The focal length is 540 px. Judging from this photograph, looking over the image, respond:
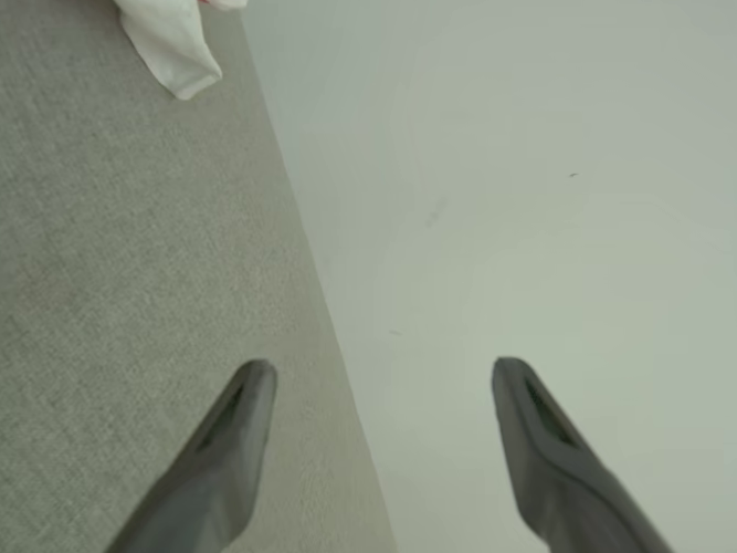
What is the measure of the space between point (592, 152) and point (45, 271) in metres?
0.570

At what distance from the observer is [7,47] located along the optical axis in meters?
0.150

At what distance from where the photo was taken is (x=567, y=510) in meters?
0.073

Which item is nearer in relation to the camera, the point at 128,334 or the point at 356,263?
the point at 128,334

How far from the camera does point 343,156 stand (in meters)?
0.637

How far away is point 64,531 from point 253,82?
28.4cm

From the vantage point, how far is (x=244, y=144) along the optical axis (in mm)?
301

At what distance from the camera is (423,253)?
2.236 feet

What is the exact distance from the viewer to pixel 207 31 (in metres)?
0.277

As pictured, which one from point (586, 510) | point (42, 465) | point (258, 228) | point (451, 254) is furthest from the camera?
point (451, 254)

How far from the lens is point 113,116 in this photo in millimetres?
189

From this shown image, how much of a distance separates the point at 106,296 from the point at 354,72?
0.481 m

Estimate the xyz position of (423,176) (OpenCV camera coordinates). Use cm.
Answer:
(6.2, -11.5, 63.5)

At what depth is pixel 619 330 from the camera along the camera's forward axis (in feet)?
2.255

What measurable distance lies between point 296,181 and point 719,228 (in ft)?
1.584

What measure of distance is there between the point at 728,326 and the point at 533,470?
0.708m

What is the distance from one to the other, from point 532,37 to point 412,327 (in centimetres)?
37.4

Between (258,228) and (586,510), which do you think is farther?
(258,228)

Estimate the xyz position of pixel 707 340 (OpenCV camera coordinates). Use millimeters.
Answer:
(418, 78, 670)

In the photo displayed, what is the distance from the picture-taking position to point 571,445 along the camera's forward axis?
81 mm

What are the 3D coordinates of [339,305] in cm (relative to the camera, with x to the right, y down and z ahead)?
(-4.0, 3.9, 73.5)

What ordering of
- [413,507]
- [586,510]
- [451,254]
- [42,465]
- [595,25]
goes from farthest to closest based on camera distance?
[413,507] → [451,254] → [595,25] → [42,465] → [586,510]

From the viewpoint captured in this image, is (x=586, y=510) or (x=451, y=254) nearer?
(x=586, y=510)
